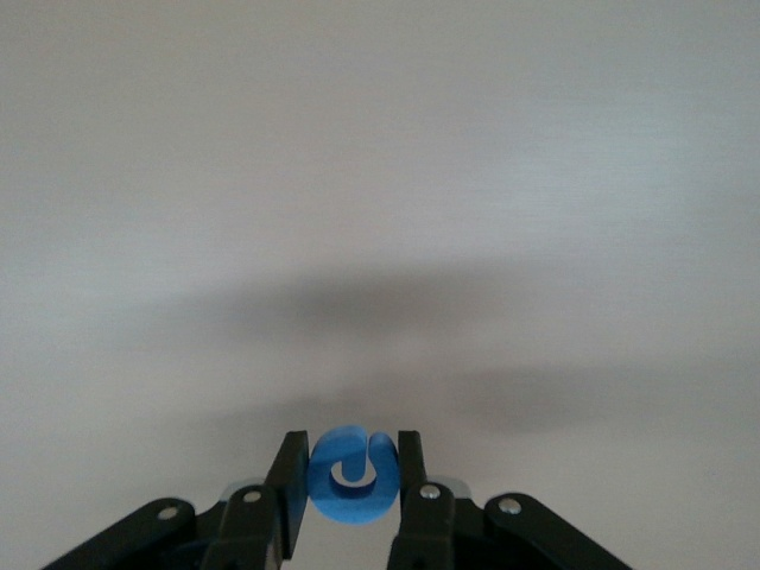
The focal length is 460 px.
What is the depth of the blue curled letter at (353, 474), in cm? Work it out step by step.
Physical size ~ 3.1 cm
Edge pixels: (353, 425), (353, 524)
Size in pixels = 524 - 425 = 99 px
Depth = focal length * physical size / size in pixels = 460 * 3.1 / 99 = 14.4 cm
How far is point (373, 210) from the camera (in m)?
0.215
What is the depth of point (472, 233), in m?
0.209
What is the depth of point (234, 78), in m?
0.220
